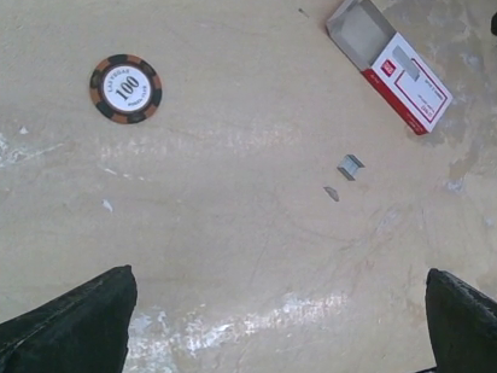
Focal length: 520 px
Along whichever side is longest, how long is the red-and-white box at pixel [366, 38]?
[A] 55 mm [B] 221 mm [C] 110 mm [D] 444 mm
[C]
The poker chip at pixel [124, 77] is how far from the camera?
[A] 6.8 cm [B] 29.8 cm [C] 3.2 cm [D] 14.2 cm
[B]
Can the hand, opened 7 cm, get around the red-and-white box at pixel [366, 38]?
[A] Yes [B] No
[A]
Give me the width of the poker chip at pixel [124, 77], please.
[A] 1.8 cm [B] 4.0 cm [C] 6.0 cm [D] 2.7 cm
[B]
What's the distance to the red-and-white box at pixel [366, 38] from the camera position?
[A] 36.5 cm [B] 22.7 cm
[A]
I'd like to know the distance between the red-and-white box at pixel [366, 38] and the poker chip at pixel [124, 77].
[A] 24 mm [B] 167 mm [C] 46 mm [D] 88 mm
[B]
